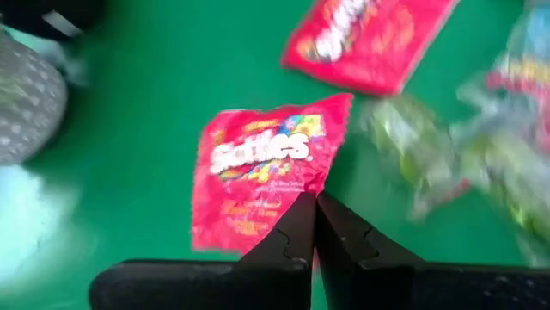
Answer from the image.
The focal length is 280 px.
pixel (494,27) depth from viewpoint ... 13cm
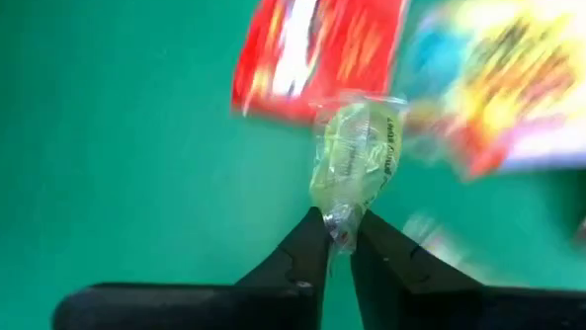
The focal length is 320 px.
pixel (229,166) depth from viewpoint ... 15cm
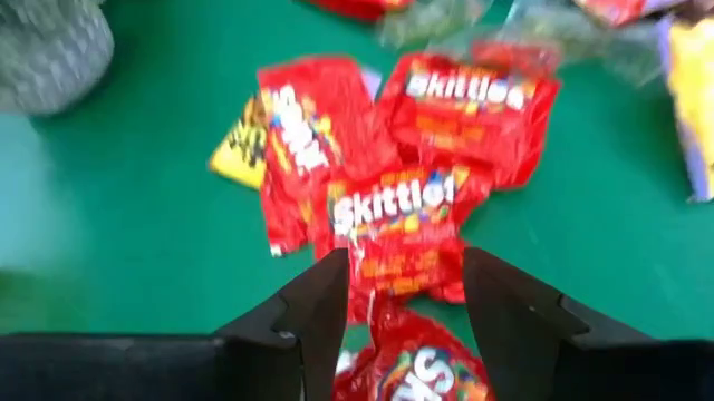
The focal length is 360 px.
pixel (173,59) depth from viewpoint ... 24cm
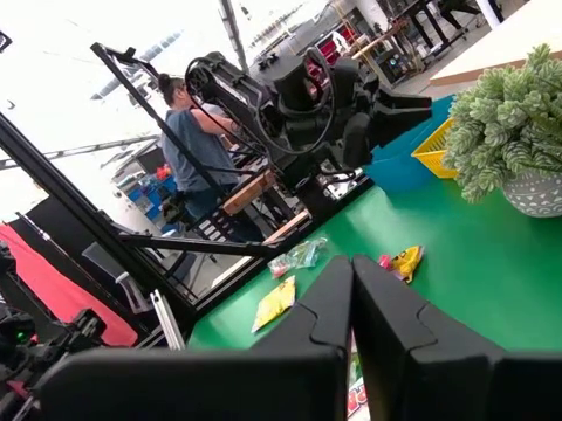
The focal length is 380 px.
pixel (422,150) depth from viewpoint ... 55cm
